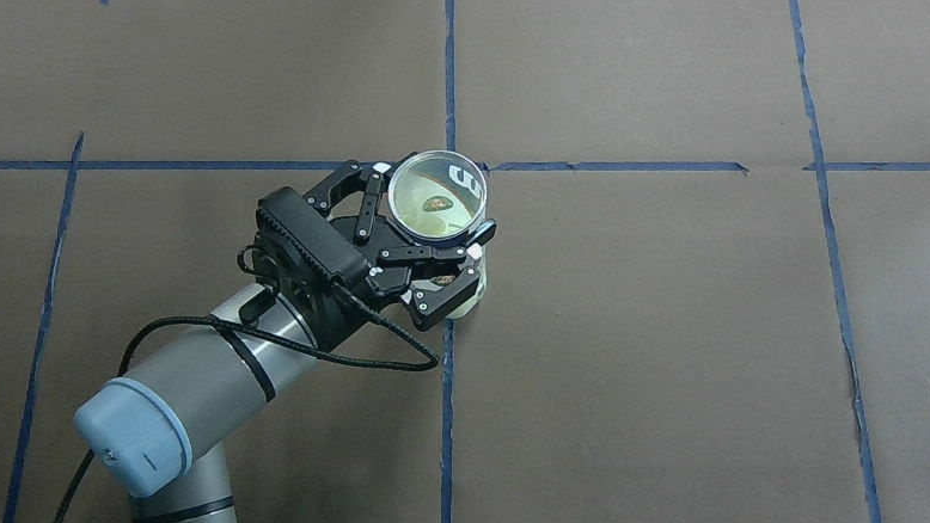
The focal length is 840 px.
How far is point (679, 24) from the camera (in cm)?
97.0
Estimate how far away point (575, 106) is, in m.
0.928
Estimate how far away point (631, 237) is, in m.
0.868
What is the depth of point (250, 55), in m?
0.942
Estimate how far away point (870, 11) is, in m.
0.976
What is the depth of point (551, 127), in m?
0.917
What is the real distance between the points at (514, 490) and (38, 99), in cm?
66.8
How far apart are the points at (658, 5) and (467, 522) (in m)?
0.620
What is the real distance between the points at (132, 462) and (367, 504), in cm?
29.4
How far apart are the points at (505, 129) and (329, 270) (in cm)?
43.5
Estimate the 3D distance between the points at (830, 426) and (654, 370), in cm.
17.2
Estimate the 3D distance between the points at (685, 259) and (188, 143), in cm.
54.2
